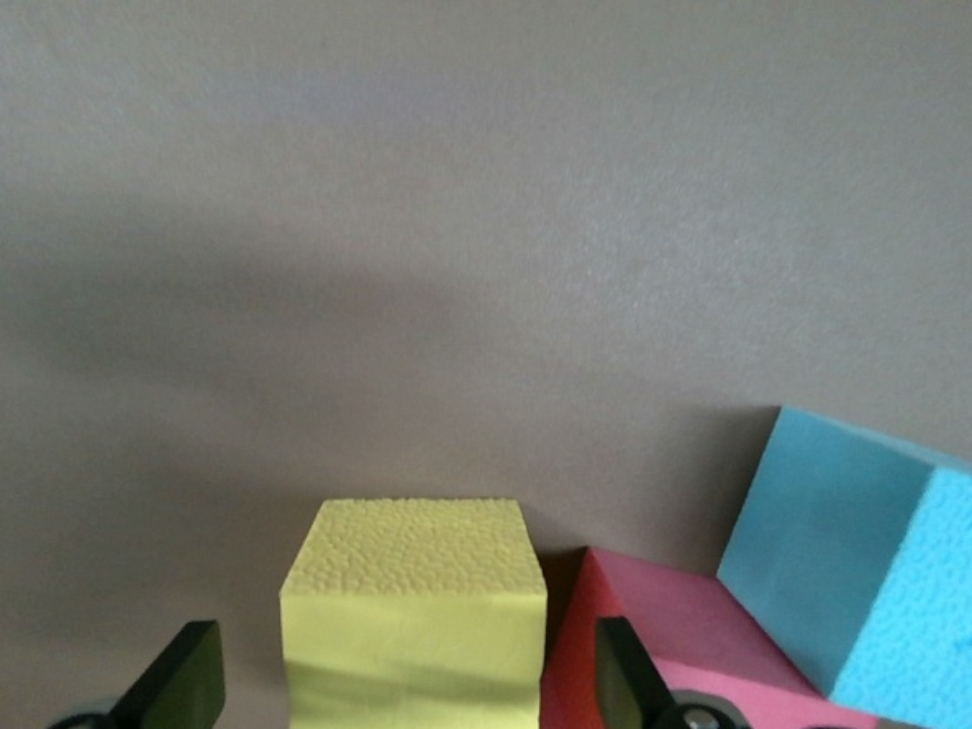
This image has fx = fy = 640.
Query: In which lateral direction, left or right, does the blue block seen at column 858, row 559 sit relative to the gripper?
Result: right
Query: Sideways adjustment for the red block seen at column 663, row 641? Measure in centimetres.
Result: right: 6.1
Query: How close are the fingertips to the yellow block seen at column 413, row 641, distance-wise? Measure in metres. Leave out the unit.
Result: 0.035
